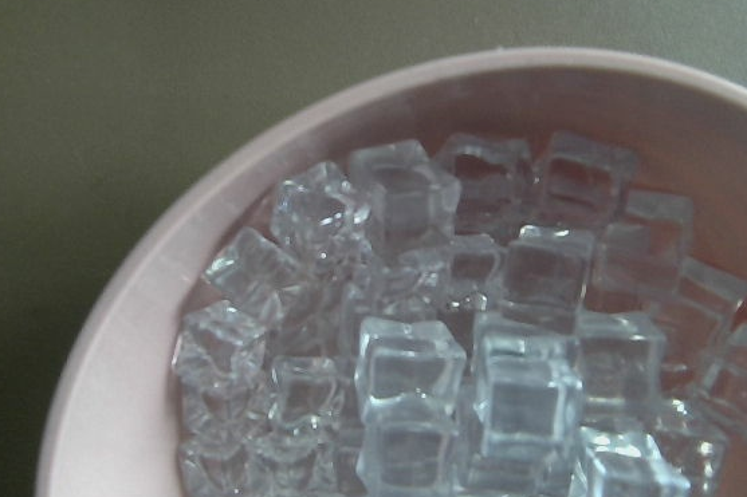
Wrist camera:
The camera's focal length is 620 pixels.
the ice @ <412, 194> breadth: 2.4 cm.
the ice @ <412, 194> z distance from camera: 16.2 cm.
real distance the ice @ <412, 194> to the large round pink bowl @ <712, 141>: 7.0 cm.
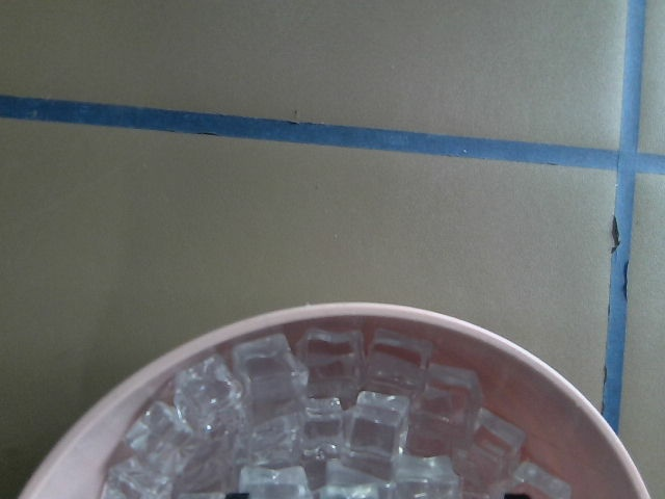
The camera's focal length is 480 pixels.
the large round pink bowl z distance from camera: 16.3 cm.
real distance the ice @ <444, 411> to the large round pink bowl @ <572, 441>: 4.5 cm.
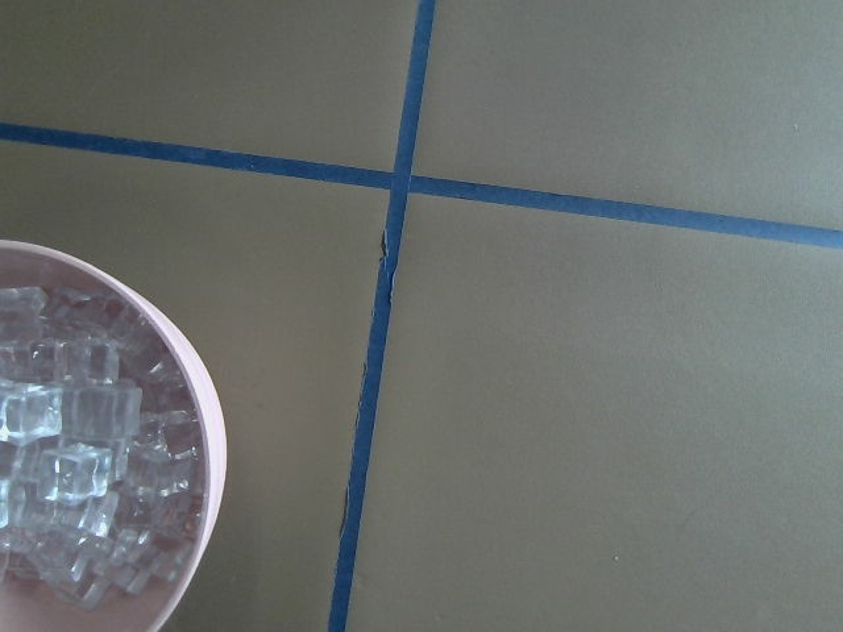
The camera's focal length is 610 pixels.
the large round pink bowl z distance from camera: 31.8 cm.
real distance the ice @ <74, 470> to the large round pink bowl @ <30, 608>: 9.1 cm.
